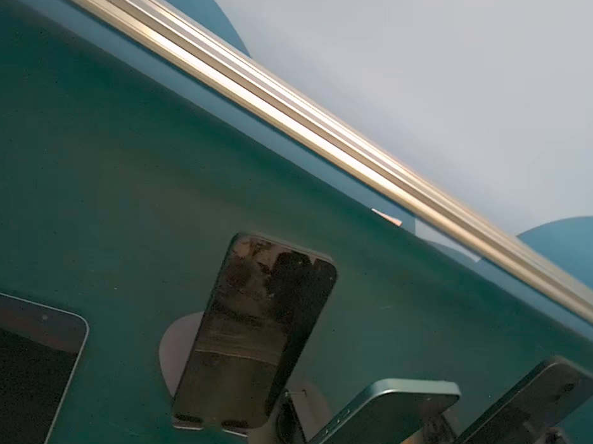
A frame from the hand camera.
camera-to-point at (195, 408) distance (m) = 0.297
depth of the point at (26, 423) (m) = 0.277
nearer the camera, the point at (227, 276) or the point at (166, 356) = point at (227, 276)
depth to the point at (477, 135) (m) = 0.472
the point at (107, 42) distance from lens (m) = 0.470
